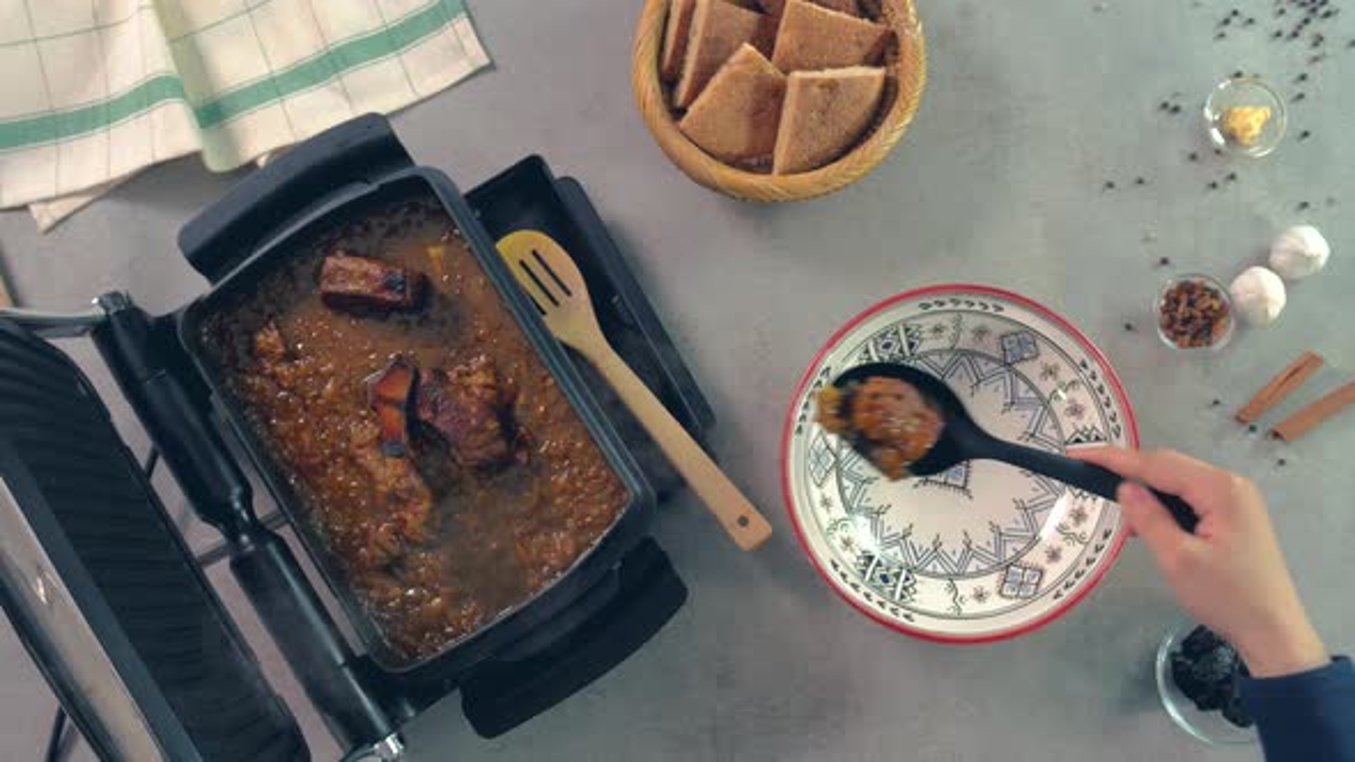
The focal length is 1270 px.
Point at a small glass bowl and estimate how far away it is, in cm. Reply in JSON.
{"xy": [1186, 705], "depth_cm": 97.8}
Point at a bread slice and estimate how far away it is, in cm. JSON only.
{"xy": [738, 109], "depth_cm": 91.5}
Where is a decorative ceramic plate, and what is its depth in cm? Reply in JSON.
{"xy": [965, 510], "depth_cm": 95.7}
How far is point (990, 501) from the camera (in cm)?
95.4
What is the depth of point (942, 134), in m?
1.015
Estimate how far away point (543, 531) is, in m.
0.854
